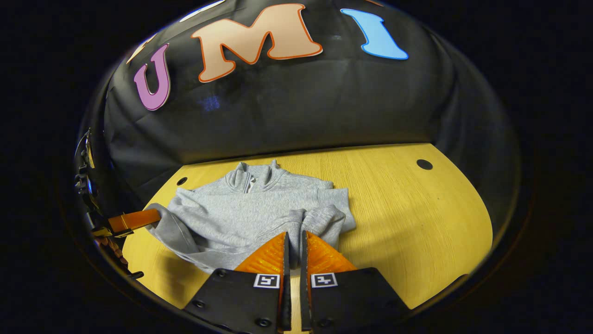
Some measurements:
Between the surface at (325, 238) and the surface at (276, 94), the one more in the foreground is the surface at (325, 238).
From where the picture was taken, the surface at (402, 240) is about 175 mm away.
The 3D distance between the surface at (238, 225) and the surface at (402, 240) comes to 296 mm.
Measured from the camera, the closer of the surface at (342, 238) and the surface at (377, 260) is the surface at (377, 260).
